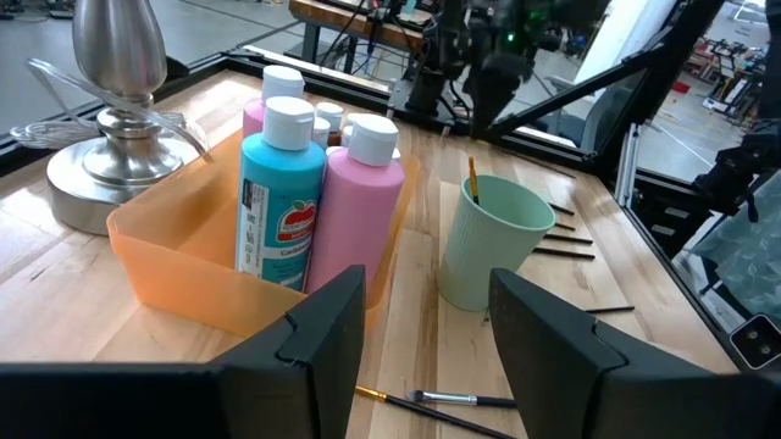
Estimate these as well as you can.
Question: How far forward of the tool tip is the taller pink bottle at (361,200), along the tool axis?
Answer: ~12.6 centimeters

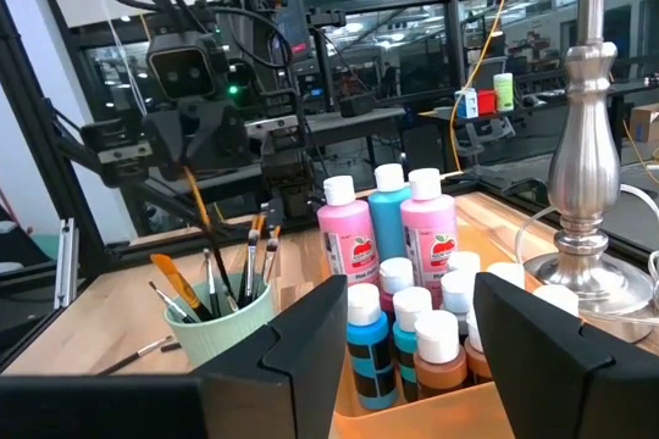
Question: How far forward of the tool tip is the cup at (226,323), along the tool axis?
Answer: ~15.8 centimeters

